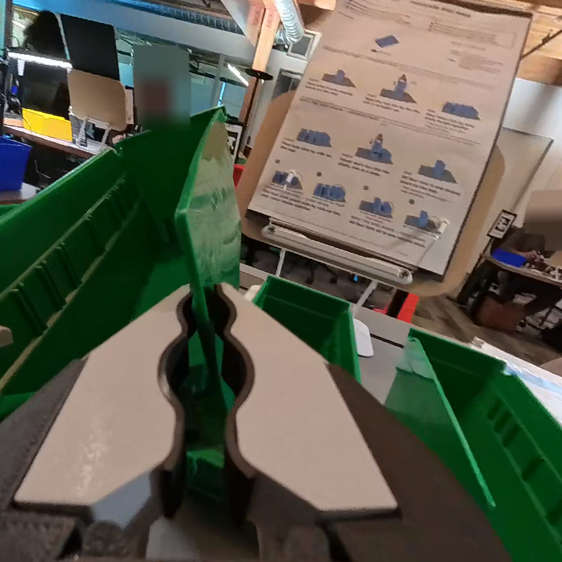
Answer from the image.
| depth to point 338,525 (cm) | 6.1 |
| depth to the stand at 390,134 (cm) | 63.2 |
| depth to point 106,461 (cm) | 6.3 |
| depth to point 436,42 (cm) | 69.7 |
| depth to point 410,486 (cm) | 6.9 |
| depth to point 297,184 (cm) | 61.1 |
